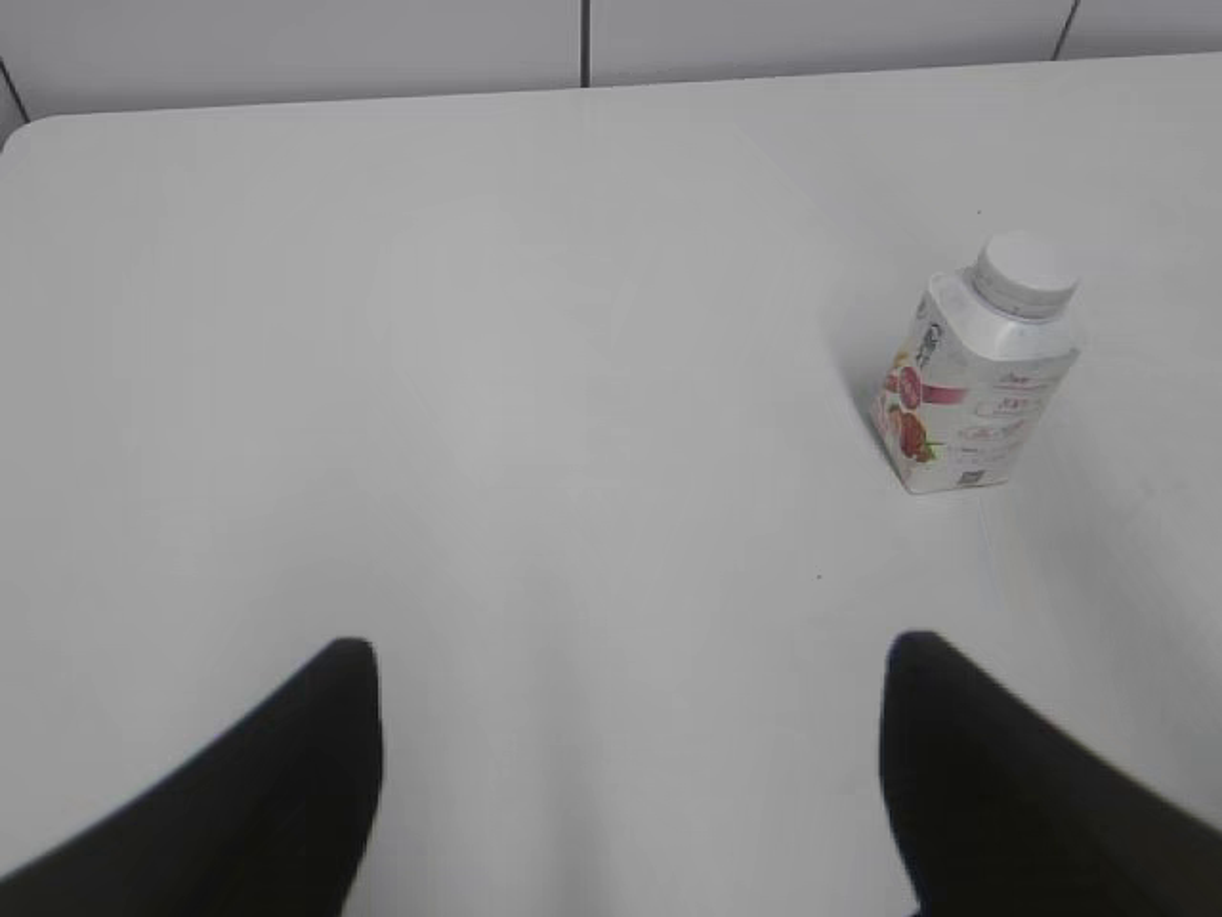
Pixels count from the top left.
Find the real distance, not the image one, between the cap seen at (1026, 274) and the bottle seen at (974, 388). 0.035 m
